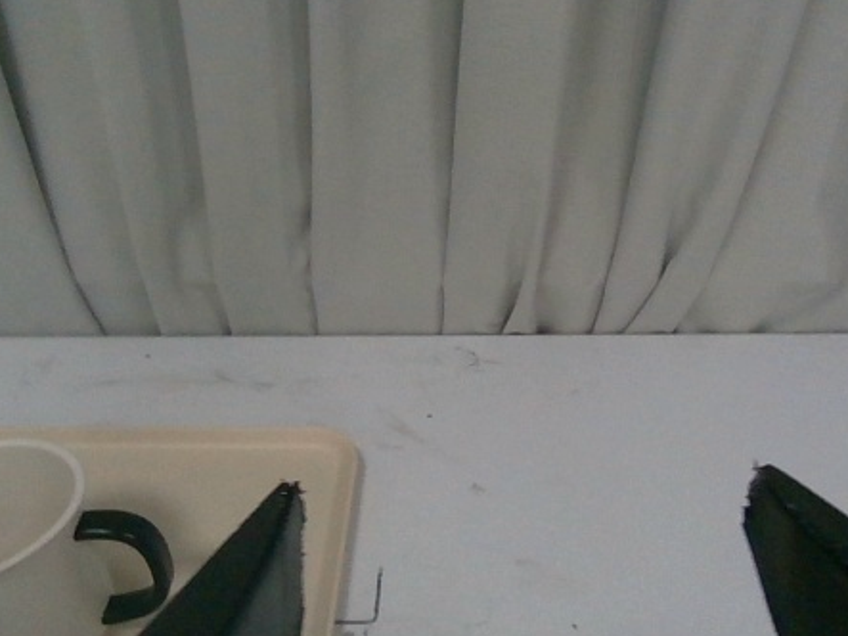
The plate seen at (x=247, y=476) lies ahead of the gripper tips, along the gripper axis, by 30 cm.
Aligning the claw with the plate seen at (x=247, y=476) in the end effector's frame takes 13 cm left and 26 cm down.
